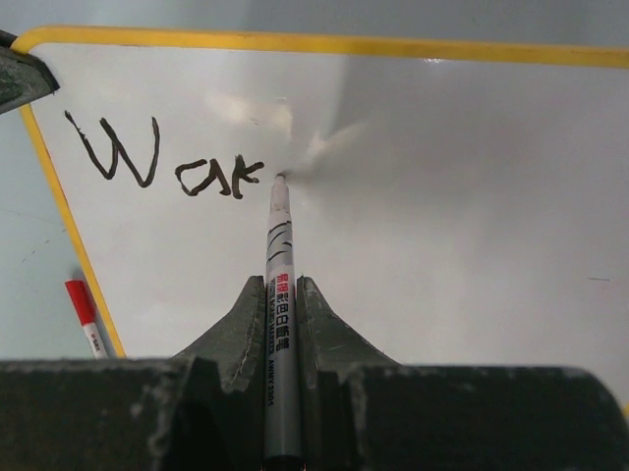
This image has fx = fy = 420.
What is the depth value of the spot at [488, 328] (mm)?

~254mm

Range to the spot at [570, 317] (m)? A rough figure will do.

~0.24m

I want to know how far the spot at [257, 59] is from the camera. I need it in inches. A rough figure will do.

~7in

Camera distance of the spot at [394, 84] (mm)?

~172mm

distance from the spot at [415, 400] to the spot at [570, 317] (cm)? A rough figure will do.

~25cm

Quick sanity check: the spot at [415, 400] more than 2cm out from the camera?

yes

